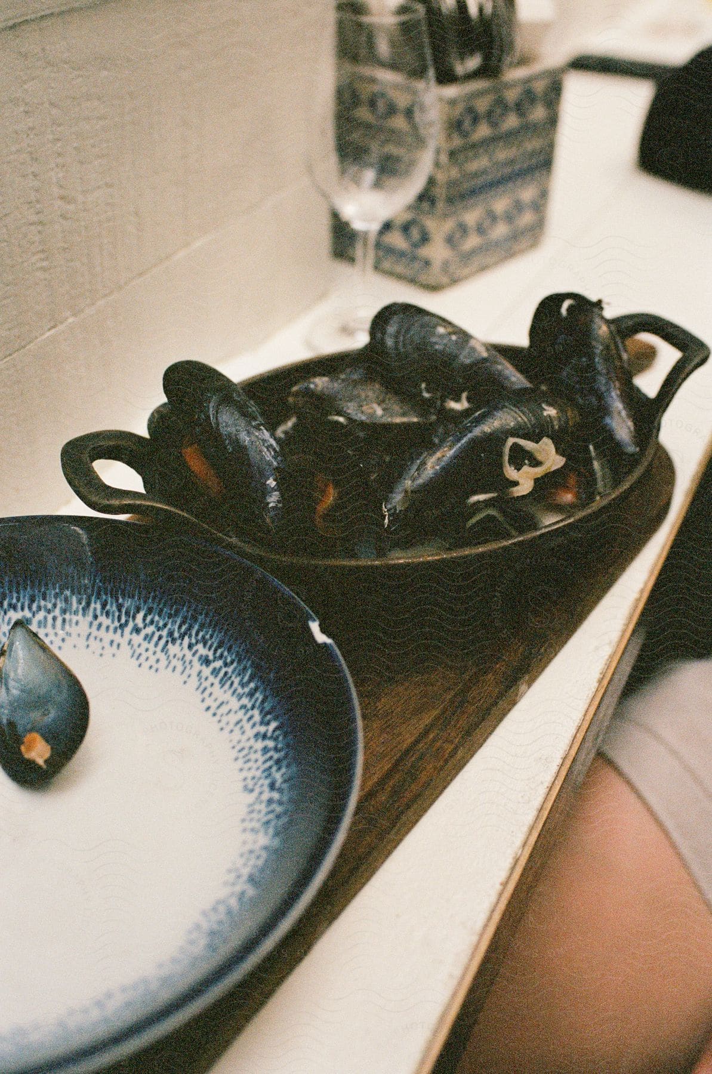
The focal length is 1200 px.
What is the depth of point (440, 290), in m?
0.65
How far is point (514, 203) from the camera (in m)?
0.68
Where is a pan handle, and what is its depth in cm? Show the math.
Position in the image: (91, 479)
Endpoints: (68, 440), (154, 508)
Span in pixels = √((154 - 68)² + (508 - 440)²) = 110 px
Physical span ≈ 3.7 cm
Distance = focal length · physical span / span in pixels = 1200 · 3.7 / 110 = 40.4 cm
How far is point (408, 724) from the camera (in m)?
0.41
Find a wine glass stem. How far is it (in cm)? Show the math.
Position in the image: (365, 259)
Endpoints: (364, 295), (366, 230)
Span in pixels = √((366 - 364)² + (295 - 230)²) = 65 px
Physical span ≈ 3.3 cm
Distance = focal length · physical span / span in pixels = 1200 · 3.3 / 65 = 60.9 cm
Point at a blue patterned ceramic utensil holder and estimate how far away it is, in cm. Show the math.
Position in the image: (471, 178)
Endpoints: (405, 277), (545, 69)
Span in pixels = √((545 - 405)² + (277 - 69)²) = 251 px
Physical span ≈ 13.5 cm
Distance = focal length · physical span / span in pixels = 1200 · 13.5 / 251 = 64.5 cm
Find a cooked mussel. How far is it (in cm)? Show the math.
Position in the image: (484, 456)
Endpoints: (385, 511), (572, 408)
Span in pixels = √((572 - 385)² + (511 - 408)²) = 213 px
Physical span ≈ 7.5 cm
Distance = focal length · physical span / span in pixels = 1200 · 7.5 / 213 = 42.3 cm
